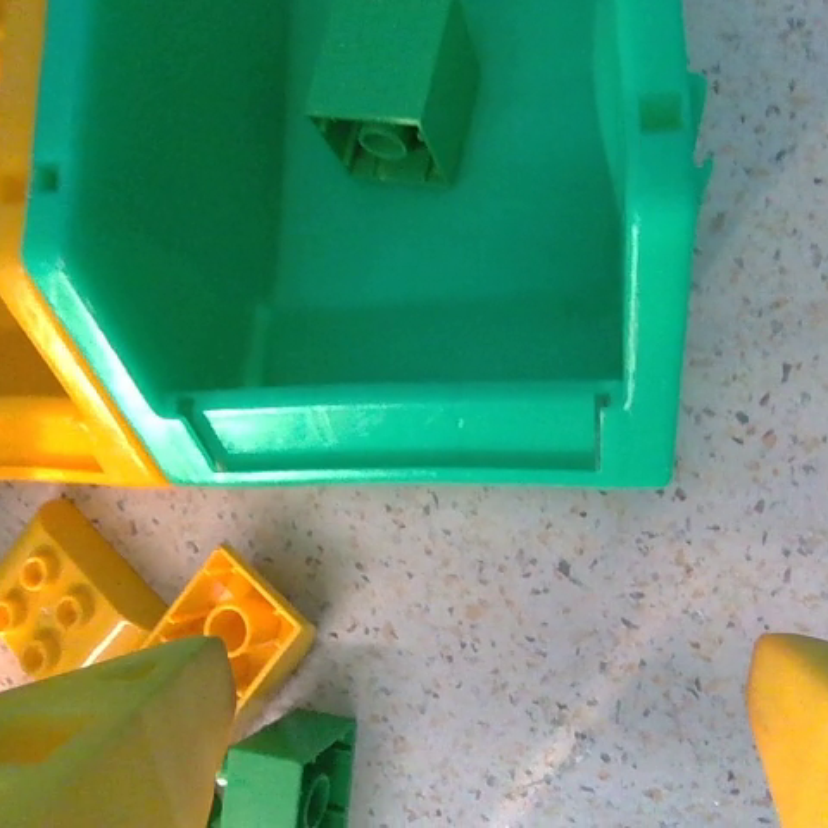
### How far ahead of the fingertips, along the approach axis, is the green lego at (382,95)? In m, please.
0.112 m more.

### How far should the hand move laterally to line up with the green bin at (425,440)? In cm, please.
About 1.3 cm left, I think.

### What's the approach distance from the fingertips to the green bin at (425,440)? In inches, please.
Estimated 2.5 in.

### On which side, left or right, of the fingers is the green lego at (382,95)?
Left.

